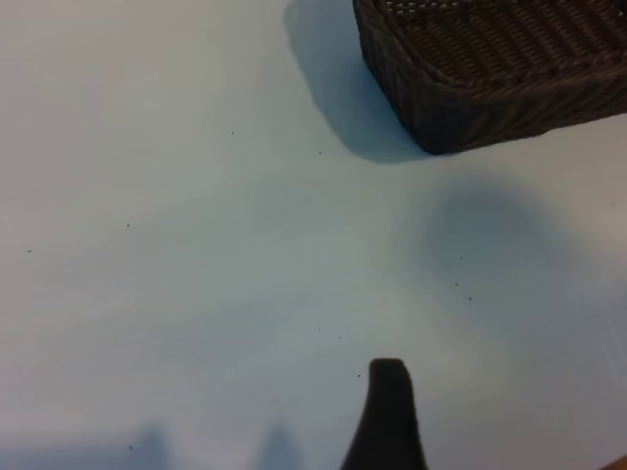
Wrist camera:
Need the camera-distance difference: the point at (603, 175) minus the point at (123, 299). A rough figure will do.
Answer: Roughly 4 centimetres farther from the camera.
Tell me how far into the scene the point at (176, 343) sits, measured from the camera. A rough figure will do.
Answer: Depth: 19 centimetres.
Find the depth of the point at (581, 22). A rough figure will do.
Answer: Close to 30 centimetres.
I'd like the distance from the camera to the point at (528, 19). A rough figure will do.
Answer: Close to 30 centimetres.
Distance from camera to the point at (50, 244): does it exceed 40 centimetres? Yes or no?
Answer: no
